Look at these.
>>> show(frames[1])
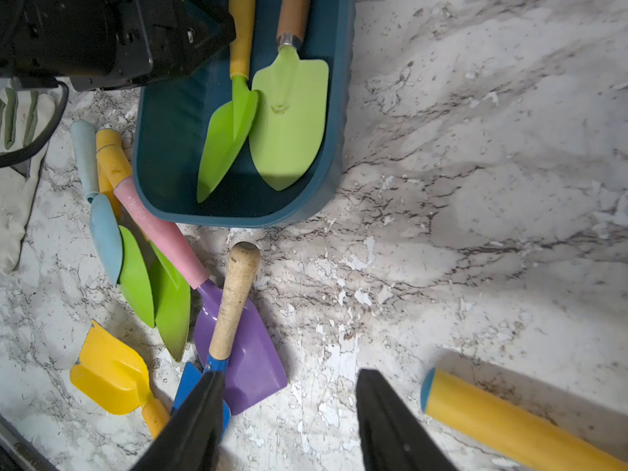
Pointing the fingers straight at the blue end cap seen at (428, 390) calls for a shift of 8.2 centimeters right and 6.1 centimeters down.
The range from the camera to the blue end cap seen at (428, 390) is 16.1 centimeters.
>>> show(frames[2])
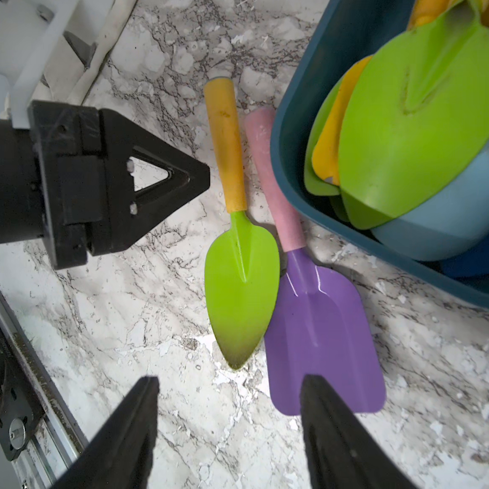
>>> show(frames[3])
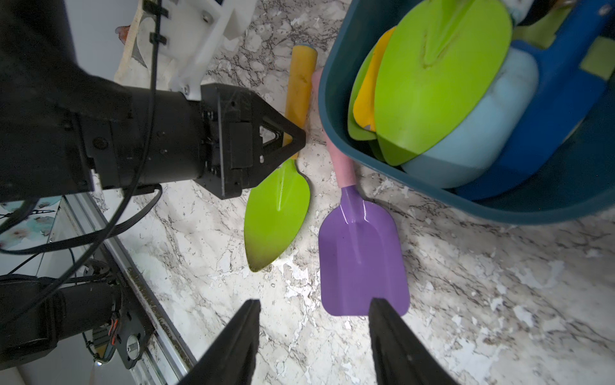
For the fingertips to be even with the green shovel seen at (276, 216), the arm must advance 13.1 centimeters.
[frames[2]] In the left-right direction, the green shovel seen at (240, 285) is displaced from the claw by 1.4 centimeters right.
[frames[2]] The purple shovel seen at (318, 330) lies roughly 12.3 centimeters from the fingertips.
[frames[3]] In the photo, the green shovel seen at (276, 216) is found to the left of the gripper.
